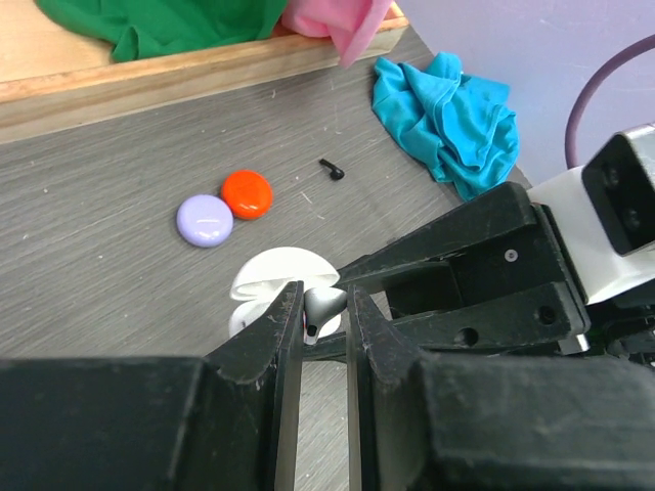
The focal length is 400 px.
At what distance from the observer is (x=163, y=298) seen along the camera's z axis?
0.332 meters

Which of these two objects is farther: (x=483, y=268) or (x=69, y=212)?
(x=69, y=212)

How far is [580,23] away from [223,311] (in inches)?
23.25

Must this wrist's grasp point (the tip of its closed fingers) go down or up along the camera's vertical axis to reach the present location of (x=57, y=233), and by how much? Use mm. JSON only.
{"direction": "up", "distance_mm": 28}

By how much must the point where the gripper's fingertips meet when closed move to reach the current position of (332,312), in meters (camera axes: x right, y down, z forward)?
(0.004, 0.010, 0.015)

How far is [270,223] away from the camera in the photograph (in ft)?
1.324

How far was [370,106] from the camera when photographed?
53.5 centimetres

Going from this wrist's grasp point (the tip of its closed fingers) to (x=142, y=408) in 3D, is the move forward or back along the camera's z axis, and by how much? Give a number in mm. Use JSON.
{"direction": "back", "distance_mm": 107}

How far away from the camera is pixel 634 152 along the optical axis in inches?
5.48

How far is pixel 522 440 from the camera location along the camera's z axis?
0.038m

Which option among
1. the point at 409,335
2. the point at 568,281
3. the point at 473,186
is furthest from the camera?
the point at 473,186

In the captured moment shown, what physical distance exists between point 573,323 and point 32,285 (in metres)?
0.345

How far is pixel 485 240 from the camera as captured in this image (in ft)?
0.585

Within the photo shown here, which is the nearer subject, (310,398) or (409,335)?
(409,335)

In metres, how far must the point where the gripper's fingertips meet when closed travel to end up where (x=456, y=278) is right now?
0.083

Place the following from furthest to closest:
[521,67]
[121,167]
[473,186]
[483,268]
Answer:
[521,67]
[473,186]
[121,167]
[483,268]

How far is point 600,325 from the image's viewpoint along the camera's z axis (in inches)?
10.26

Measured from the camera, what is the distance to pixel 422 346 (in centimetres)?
8.9

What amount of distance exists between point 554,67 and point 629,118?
125 millimetres

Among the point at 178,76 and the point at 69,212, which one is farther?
the point at 178,76

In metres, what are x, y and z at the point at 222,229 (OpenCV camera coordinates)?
(-0.093, -0.016, 0.357)

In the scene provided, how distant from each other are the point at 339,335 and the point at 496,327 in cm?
6.7

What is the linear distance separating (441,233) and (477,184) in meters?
0.356

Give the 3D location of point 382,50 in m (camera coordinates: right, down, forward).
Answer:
(0.079, -0.285, 0.578)

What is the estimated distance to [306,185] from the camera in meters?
0.440

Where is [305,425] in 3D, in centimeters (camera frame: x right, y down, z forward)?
(-1.9, 15.4, 34.5)

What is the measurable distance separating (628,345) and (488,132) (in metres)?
0.336
